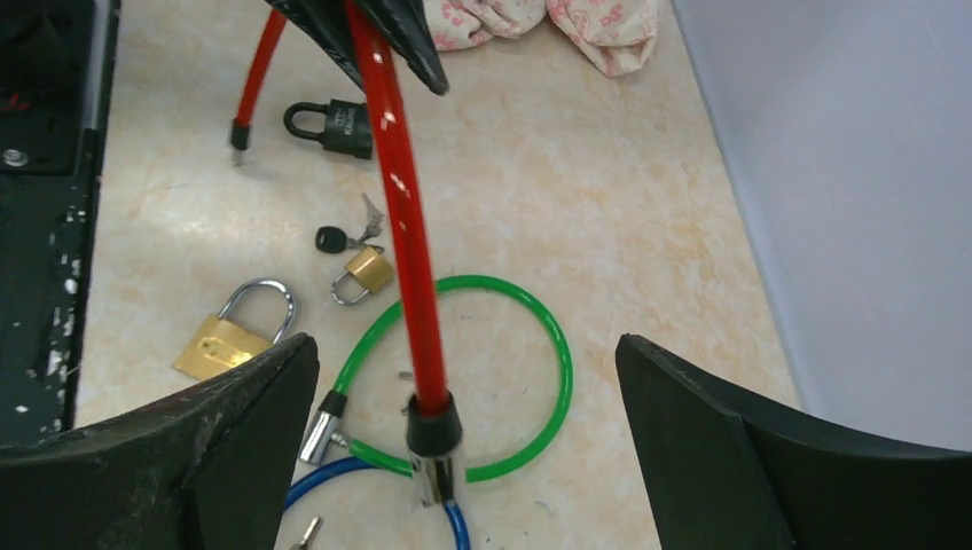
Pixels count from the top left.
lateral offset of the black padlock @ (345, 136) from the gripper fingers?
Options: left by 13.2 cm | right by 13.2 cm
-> left by 13.2 cm
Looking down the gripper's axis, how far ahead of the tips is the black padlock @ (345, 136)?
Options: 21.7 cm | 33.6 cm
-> 33.6 cm
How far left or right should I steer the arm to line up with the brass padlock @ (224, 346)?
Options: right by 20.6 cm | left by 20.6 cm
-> left by 20.6 cm
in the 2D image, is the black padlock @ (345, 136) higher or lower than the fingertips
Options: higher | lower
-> higher
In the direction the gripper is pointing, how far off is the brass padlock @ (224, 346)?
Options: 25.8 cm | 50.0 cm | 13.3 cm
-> 13.3 cm
